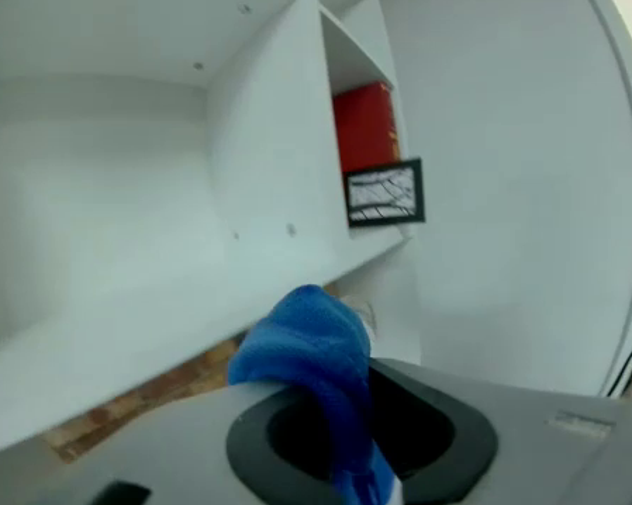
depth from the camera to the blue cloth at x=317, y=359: 3 in
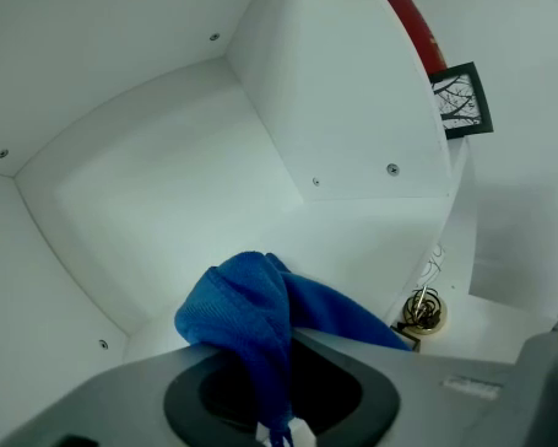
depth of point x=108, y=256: 8 in
